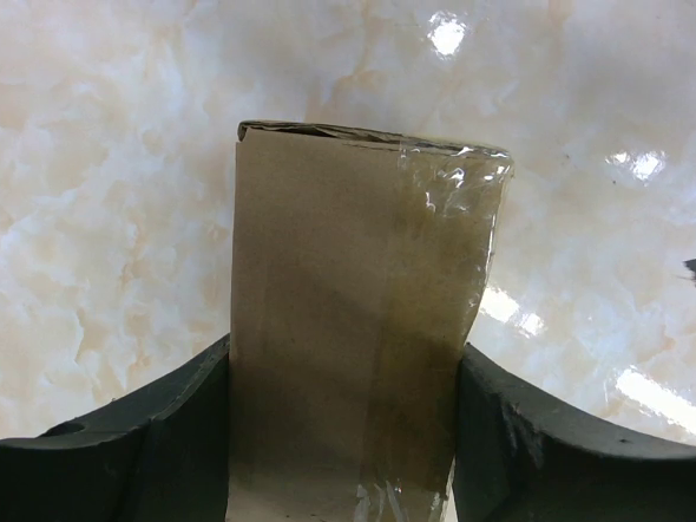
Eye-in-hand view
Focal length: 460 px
Would you say the box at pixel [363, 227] is less than 0.04 m from the gripper's fingertips? True or false?
false
